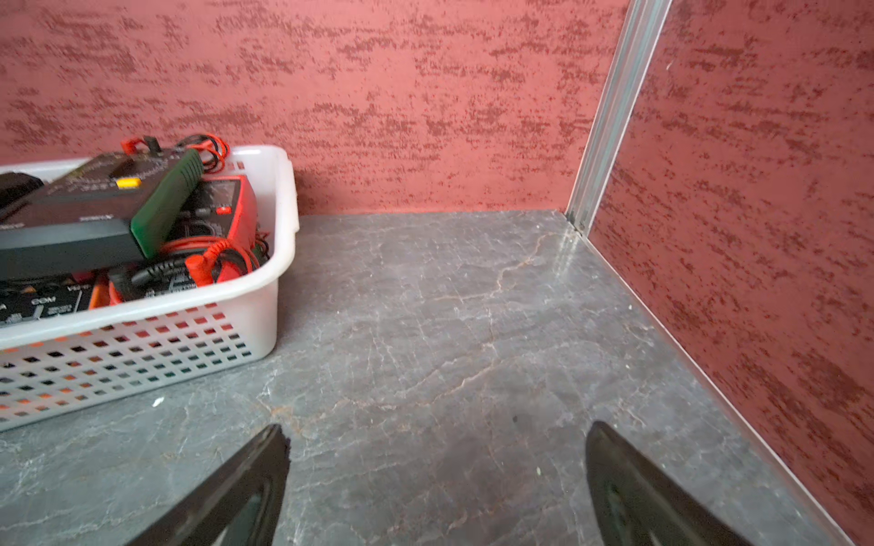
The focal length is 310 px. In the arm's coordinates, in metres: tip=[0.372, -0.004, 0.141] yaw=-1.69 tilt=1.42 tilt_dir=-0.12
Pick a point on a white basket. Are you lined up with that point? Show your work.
White basket: pixel (77, 361)
Spot straight below the gripper: below the picture
Error right in the picture ~ -0.221 m
Error up in the picture ~ 0.073 m
Picture right, in the arm's axes = (cos(yaw), sin(yaw)) = (cos(-1.69), sin(-1.69)) = (-0.119, -0.993)
Picture up, in the arm's axes = (-sin(yaw), cos(yaw)) = (0.993, -0.119)
Move = error right * picture right + error up * picture up = -0.221 * (-0.119, -0.993) + 0.073 * (0.993, -0.119) = (0.099, 0.211) m
New position = tip + move = (0.372, -0.004) + (0.099, 0.211) = (0.471, 0.207) m
Distance to move = sqrt(0.099**2 + 0.211**2) = 0.233 m
Lined up (within 0.02 m)? 0.233 >= 0.02, so no
